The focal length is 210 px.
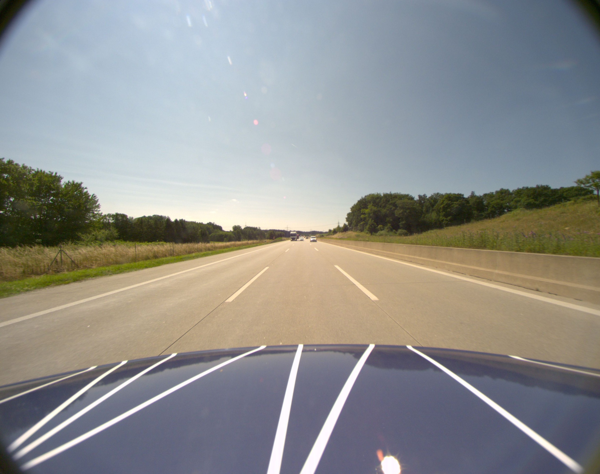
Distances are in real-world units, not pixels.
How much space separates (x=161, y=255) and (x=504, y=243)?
23.6m

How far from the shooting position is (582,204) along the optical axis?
31.1 m

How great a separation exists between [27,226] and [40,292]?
138ft

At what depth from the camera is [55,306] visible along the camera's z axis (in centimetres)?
571

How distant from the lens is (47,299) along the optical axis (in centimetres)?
641

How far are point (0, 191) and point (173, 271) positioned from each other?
36857 mm

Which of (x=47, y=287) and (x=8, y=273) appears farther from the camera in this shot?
(x=8, y=273)

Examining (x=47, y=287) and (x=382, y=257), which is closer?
(x=47, y=287)

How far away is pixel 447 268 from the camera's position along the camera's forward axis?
28.2ft

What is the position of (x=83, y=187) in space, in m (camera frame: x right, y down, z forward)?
(-40.01, -9.59, 38.77)

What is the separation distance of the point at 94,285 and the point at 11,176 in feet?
133

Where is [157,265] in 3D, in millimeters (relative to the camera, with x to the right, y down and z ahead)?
(-10143, 1824, 14838)

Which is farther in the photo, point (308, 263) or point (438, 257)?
point (308, 263)

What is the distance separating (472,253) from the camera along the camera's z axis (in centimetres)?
747

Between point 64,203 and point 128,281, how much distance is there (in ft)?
141

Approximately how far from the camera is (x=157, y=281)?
8787 millimetres

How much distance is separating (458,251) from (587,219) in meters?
35.8

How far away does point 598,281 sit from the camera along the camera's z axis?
167 inches

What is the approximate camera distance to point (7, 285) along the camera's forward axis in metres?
8.59

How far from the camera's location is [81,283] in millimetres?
9004

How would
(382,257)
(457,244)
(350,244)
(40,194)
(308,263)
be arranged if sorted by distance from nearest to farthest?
(457,244) < (308,263) < (382,257) < (350,244) < (40,194)

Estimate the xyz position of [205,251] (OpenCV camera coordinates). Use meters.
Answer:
(-12.68, 1.55, 27.92)

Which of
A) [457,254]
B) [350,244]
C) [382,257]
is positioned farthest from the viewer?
[350,244]
